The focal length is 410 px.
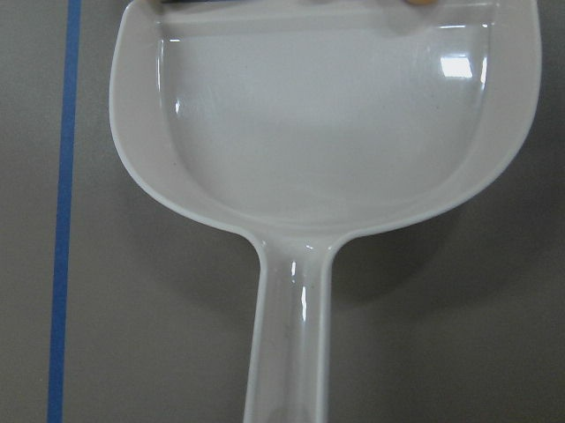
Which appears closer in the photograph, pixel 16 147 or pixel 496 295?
pixel 496 295

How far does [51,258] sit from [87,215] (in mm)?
36

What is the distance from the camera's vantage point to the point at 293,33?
261mm

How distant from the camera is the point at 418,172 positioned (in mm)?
236

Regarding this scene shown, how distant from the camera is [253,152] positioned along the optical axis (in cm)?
25.3

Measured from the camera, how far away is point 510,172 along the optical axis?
230mm

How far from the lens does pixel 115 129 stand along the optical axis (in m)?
0.227

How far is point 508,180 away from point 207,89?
0.189 meters

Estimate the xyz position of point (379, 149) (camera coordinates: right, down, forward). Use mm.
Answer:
(57, -38, 242)

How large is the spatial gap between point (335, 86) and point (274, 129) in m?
0.046

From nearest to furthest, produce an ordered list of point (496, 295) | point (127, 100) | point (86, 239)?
point (496, 295), point (127, 100), point (86, 239)

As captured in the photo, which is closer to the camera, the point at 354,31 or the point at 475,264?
the point at 475,264

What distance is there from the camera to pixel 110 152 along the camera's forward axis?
10.65 inches

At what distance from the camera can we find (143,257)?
25.6 centimetres

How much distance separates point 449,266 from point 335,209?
7.1 centimetres

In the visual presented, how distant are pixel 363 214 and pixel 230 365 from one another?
11.6cm

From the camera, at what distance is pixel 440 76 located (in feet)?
0.796

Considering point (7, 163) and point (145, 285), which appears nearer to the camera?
point (145, 285)

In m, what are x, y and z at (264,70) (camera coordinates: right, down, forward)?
(-0.012, -0.092, 0.261)

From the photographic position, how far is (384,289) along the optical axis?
232 millimetres

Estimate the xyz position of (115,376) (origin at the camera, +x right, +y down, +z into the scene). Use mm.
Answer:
(-101, 99, 248)

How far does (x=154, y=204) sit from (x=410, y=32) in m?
0.191

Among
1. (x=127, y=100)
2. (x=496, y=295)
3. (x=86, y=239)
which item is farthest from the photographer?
(x=86, y=239)
